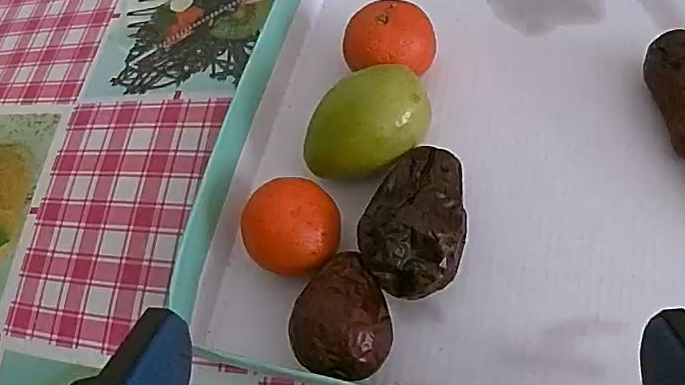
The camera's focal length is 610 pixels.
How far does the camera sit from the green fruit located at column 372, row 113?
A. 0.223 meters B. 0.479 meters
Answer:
A
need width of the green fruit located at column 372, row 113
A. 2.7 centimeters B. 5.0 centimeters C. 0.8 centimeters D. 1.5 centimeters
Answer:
B
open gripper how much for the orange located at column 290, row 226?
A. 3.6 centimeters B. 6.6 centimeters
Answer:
A
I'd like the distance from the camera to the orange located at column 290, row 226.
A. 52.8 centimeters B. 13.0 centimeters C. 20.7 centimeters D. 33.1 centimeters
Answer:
C
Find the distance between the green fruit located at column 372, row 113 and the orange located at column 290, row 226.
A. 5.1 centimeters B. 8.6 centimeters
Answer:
A
